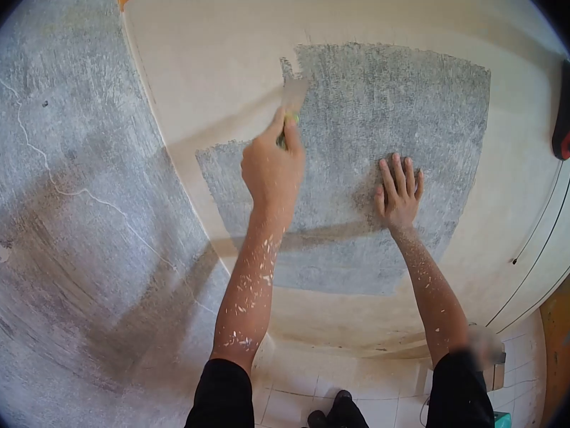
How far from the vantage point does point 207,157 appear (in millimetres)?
479

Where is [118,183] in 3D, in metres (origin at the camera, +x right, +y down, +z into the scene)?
(-0.342, -0.066, 0.355)

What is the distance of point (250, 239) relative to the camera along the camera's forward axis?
0.275m

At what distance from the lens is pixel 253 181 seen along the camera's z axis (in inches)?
10.68

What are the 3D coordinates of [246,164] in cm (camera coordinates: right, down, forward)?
(-4.8, -6.4, 27.2)

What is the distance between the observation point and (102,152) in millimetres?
306

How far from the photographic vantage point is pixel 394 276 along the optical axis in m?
0.598

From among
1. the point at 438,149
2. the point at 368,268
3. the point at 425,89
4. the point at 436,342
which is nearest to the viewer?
the point at 436,342

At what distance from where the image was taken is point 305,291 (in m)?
0.786

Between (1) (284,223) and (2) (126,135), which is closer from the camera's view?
(1) (284,223)

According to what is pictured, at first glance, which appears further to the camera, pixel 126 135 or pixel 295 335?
pixel 295 335

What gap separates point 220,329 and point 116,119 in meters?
0.451

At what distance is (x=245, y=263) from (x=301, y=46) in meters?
0.346

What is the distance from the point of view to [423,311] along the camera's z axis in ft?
0.987

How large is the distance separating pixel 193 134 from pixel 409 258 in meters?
0.525

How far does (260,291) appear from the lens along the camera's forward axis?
28.0 centimetres

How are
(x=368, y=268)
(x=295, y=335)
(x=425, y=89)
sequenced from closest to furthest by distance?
(x=425, y=89)
(x=368, y=268)
(x=295, y=335)

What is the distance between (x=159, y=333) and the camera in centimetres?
45.6

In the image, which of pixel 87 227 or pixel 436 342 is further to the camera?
pixel 87 227

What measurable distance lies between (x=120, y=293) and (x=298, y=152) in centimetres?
46.1

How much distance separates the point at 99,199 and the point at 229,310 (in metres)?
0.329

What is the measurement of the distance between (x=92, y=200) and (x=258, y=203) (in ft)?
1.093

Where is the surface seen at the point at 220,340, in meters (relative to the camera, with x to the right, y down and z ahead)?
(-0.095, 0.188, 0.278)
